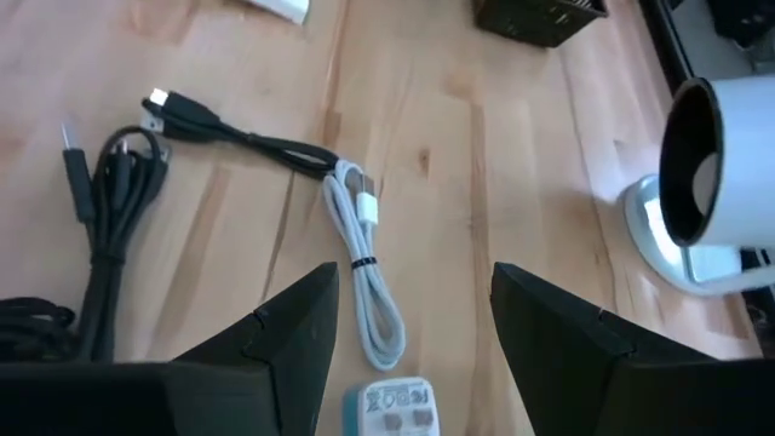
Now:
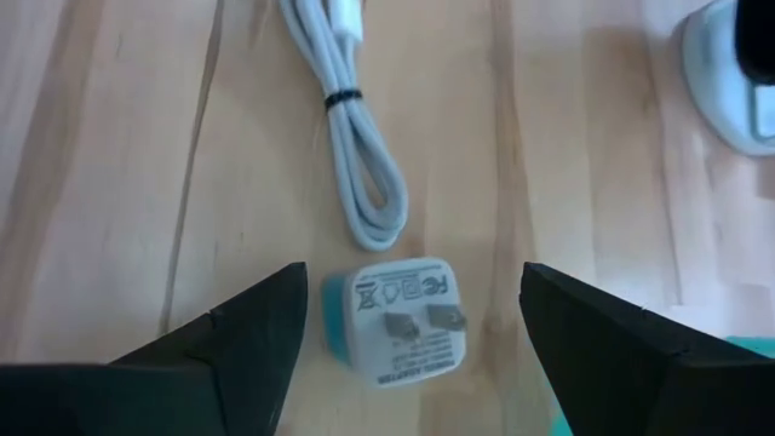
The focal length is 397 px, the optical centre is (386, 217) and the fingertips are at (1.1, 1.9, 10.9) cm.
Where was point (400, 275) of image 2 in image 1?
[395, 388]
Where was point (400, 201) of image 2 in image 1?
[399, 334]
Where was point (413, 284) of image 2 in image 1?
[404, 394]
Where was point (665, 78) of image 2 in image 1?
[613, 235]
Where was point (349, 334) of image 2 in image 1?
[359, 428]
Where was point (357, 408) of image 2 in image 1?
out of view
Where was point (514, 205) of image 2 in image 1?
[488, 337]
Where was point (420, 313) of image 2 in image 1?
[408, 415]
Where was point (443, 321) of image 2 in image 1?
[424, 422]
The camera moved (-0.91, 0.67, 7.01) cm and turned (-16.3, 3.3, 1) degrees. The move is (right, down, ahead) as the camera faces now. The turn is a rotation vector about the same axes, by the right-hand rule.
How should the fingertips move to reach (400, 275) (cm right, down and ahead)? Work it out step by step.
Same point in image 1: (395, 388)
Lens distortion: small
With the camera's turn undone = (395, 388) rotated by (16.3, -3.3, -1) degrees = (374, 266)
Parallax in x = 374 - 400 = -26 px
Pixels from centre = 374 - 386 = -12 px
Depth = (focal length * move right - pixels from centre * move ahead) / parallax = (397 * (-0.91) - (-12) * 7.01) / (-26) = (-361.27 - (-84.12)) / (-26) = -277.15 / (-26) = 10.7 cm
Right of the camera = (x - centre x) * depth / focal length = (400 - 386) * 10.7 / 397 = 0.4 cm
Down from the camera = (y - centre y) * depth / focal length = (275 - 217) * 10.7 / 397 = 1.6 cm
Offset = (right, down, depth) - fingertips = (0.4, 1.6, 10.7) - (1.1, 1.9, 10.9) = (-0.7, -0.3, -0.2) cm
Between the fingers? yes
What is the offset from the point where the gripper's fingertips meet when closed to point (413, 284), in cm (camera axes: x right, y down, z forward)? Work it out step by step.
Same point in image 1: (404, 394)
Lens distortion: small
With the camera's turn undone = (404, 394) rotated by (16.3, -3.3, -1) degrees = (382, 271)
Parallax in x = 382 - 413 = -31 px
Pixels from centre = 382 - 386 = -4 px
Depth = (focal length * move right - pixels from centre * move ahead) / parallax = (397 * (-0.91) - (-4) * 7.01) / (-31) = (-361.27 - (-28.04)) / (-31) = -333.23 / (-31) = 10.7 cm
Right of the camera = (x - centre x) * depth / focal length = (413 - 386) * 10.7 / 397 = 0.7 cm
Down from the camera = (y - centre y) * depth / focal length = (284 - 217) * 10.7 / 397 = 1.8 cm
Offset = (right, down, depth) - fingertips = (0.7, 1.8, 10.7) - (1.1, 1.9, 10.9) = (-0.4, -0.1, -0.2) cm
Between the fingers? yes
